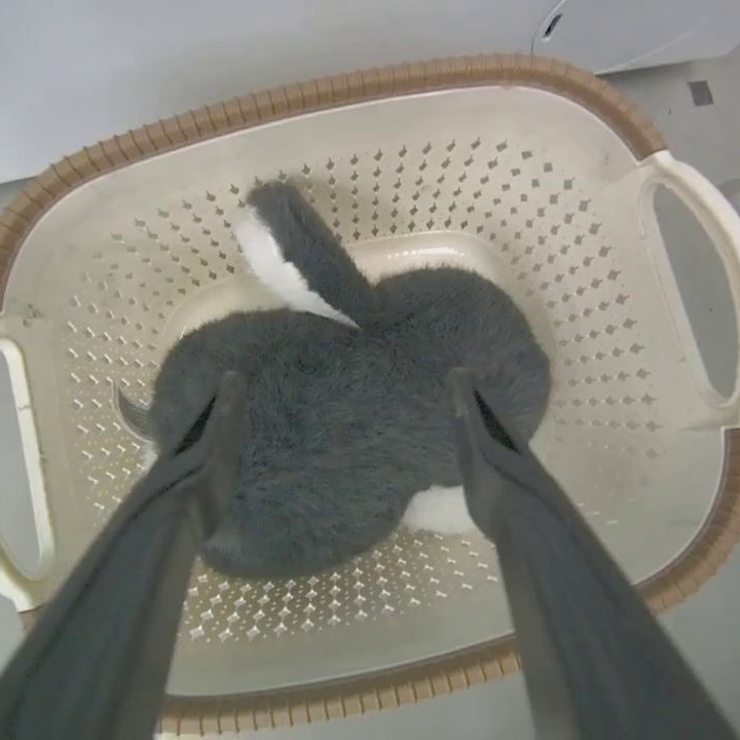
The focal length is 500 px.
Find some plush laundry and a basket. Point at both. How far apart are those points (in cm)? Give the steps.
Plush laundry: pixel (355, 452), depth ≈ 22.9 cm
Basket: pixel (324, 94), depth ≈ 21.5 cm
Difference in the image plane ≈ 15.8 cm
Depth difference = 22.9 - 21.5 = 1.4 cm
Straight-line distance = sqrt(difference in the image plane^2 + depth difference^2) = sqrt(15.8^2 + 1.4^2) = 15.9 cm
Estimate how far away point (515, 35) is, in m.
0.278
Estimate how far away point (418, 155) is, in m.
0.261
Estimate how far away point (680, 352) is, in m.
0.226
